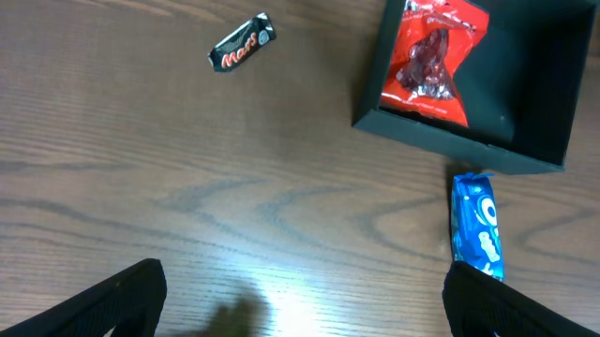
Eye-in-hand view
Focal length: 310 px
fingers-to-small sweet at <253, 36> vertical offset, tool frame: up by 56 mm
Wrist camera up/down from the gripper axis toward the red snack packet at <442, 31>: up
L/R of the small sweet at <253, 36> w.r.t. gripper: left
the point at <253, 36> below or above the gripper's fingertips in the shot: above
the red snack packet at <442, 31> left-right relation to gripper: right
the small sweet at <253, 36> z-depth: 335 mm
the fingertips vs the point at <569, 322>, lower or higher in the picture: higher
